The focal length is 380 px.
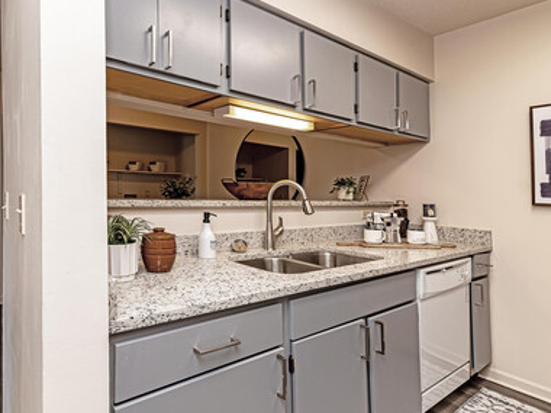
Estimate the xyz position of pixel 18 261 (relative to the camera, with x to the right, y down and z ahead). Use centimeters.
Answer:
(-81, 17, 107)

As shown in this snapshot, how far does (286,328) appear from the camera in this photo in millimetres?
1283

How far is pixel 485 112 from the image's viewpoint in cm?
267

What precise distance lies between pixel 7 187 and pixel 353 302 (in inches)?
58.1

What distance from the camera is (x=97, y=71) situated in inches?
29.5

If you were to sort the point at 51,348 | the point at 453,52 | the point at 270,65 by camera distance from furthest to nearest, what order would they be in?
1. the point at 453,52
2. the point at 270,65
3. the point at 51,348

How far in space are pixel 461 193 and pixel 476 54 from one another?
0.91 m

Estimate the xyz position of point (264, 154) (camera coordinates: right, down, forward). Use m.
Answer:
(-0.10, -0.38, 2.73)

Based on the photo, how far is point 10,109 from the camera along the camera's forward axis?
4.34ft

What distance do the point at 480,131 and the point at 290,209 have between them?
4.52 ft

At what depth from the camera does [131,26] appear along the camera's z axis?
1247 mm

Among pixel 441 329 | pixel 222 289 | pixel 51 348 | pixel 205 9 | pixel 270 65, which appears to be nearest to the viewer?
pixel 51 348

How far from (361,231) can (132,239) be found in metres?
1.87

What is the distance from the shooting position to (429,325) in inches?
80.1

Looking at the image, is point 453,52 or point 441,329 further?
point 453,52

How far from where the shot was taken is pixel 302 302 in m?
1.33

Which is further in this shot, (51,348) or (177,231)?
(177,231)

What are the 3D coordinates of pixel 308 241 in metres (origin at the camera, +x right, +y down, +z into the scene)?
(0.18, 0.21, 2.39)

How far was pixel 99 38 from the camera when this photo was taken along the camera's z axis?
2.47ft

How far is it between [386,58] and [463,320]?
1.60 metres

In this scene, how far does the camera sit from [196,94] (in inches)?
61.9

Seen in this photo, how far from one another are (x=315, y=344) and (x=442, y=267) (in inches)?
40.7

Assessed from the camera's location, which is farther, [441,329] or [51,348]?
[441,329]
